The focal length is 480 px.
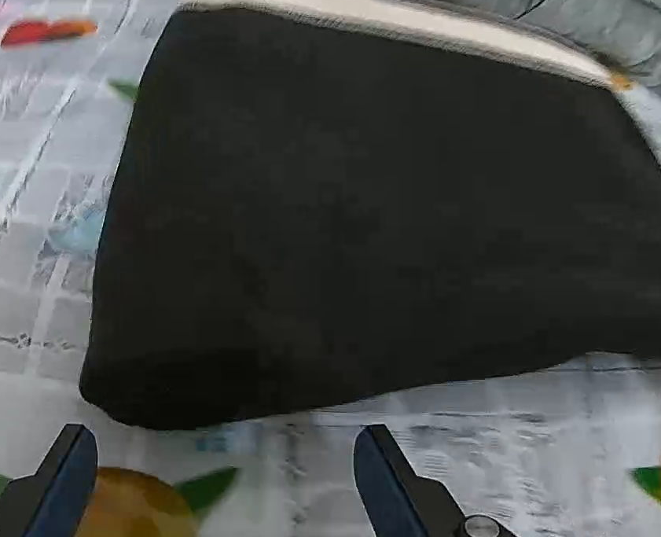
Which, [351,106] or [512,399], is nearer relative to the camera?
[512,399]

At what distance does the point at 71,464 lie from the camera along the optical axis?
84mm

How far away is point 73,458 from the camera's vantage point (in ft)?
0.281

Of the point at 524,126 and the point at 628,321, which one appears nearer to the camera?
the point at 628,321

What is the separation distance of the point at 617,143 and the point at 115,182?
0.920ft

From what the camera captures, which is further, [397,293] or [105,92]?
[105,92]

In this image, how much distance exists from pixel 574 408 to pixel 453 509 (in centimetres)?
12.1

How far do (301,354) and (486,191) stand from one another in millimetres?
108

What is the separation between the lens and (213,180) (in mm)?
161

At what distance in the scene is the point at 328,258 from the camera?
149 millimetres

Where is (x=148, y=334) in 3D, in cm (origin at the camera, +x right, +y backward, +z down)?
(-4.7, -11.8, 1.7)

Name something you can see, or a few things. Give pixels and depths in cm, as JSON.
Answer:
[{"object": "black pants", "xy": [390, 226], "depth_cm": 16.4}]

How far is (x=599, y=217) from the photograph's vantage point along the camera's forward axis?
8.05 inches

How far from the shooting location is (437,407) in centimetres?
16.1

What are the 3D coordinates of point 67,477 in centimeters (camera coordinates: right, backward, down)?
(-5.2, -8.0, 4.2)

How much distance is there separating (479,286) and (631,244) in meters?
0.107

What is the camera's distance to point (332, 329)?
0.450ft

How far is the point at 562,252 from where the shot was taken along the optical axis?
7.06 inches
